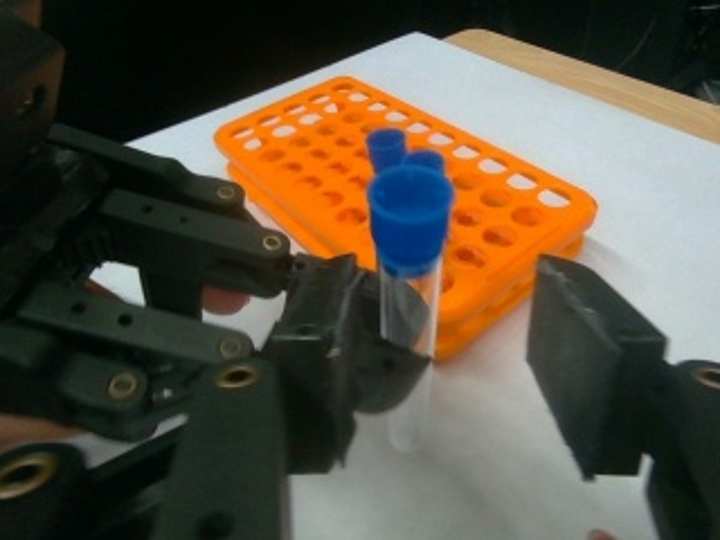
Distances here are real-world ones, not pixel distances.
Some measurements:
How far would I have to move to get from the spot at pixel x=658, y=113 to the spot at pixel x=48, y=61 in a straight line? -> 47.4 cm
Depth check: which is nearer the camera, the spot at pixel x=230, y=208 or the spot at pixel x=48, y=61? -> the spot at pixel x=48, y=61
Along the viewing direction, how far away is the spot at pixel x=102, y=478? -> 6.7 cm
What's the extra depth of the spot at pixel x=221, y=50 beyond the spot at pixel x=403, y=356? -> 79.2 cm
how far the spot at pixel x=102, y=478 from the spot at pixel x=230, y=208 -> 8.7 cm
